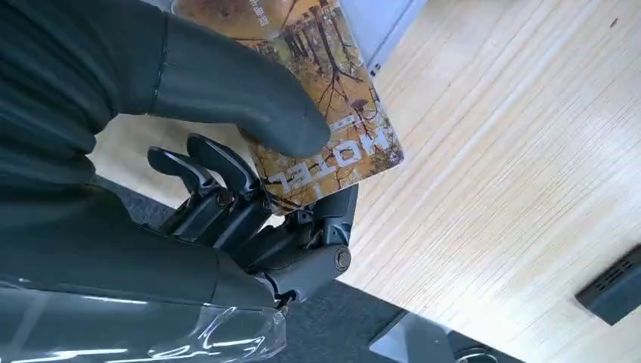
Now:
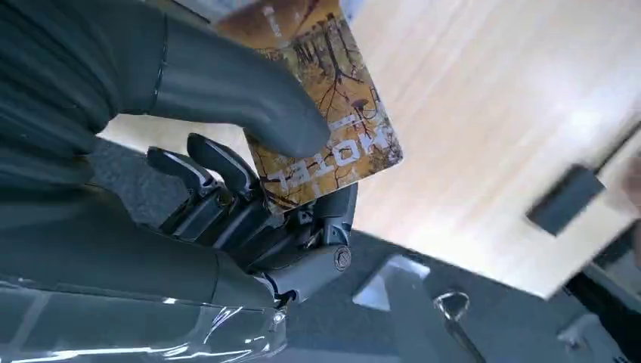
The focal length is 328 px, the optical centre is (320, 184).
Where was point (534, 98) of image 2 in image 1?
[593, 165]
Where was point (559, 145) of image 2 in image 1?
[621, 220]
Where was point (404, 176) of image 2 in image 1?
[430, 240]
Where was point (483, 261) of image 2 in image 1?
[518, 342]
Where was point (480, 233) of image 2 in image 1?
[517, 310]
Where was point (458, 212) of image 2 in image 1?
[492, 285]
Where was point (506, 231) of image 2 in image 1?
[549, 311]
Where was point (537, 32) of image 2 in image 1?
[600, 91]
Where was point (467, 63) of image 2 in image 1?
[513, 122]
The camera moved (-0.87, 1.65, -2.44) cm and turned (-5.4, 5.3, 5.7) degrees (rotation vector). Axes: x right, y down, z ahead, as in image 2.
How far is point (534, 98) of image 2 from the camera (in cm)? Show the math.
Match in image 1: (593, 165)
Lens distortion: small
With the camera's turn undone = (593, 165) rotated by (5.4, -5.3, -5.7) degrees = (544, 112)
Parallax in y = 112 - 98 = 14 px
Pixels from centre = 112 - 184 = -72 px
Depth = (focal length * move down - pixels from centre * move ahead) / parallax = (328 * 1.65 - (-72) * (-2.44)) / 14 = (541.2 - 175.68) / 14 = 365.52 / 14 = 26.1 cm
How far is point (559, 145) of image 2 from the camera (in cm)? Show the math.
Match in image 1: (621, 220)
Lens distortion: small
With the camera's turn undone = (621, 220) rotated by (5.4, -5.3, -5.7) degrees = (569, 161)
Parallax in y = 161 - 145 = 16 px
Pixels from centre = 161 - 184 = -23 px
Depth = (focal length * move down - pixels from centre * move ahead) / parallax = (328 * 1.65 - (-23) * (-2.44)) / 16 = (541.2 - 56.12) / 16 = 485.08 / 16 = 30.3 cm
